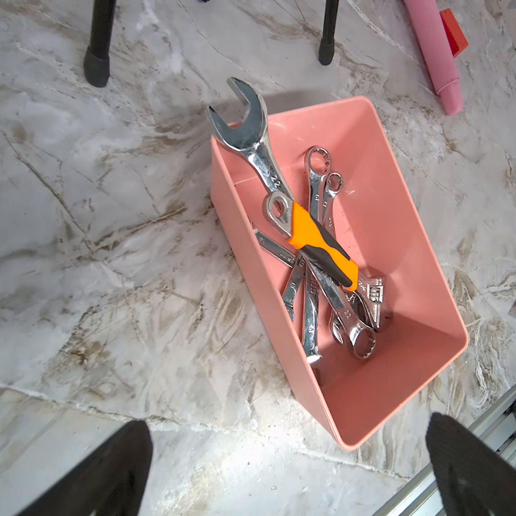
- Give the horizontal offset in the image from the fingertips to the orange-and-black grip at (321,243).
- 2.4 cm to the right.
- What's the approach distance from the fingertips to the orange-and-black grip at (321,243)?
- 14.2 cm.
